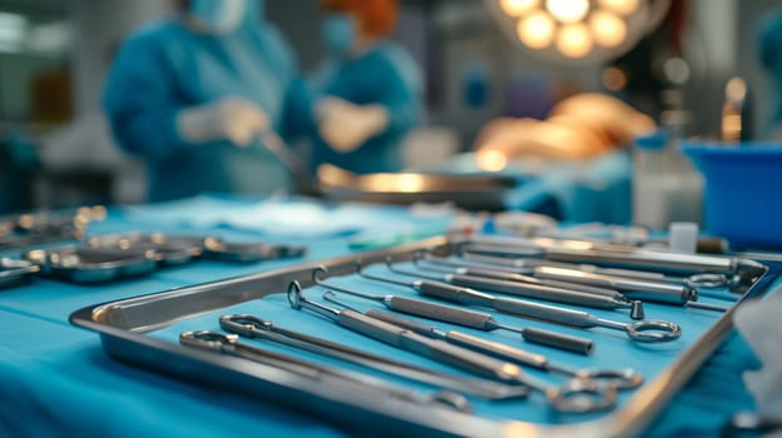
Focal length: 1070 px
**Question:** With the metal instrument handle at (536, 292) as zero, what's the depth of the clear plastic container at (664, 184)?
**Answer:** ~343 mm

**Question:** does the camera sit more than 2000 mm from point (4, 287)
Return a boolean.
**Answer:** false

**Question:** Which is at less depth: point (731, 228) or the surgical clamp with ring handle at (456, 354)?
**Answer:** the surgical clamp with ring handle at (456, 354)

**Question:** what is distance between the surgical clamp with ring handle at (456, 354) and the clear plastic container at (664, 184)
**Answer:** ~519 mm

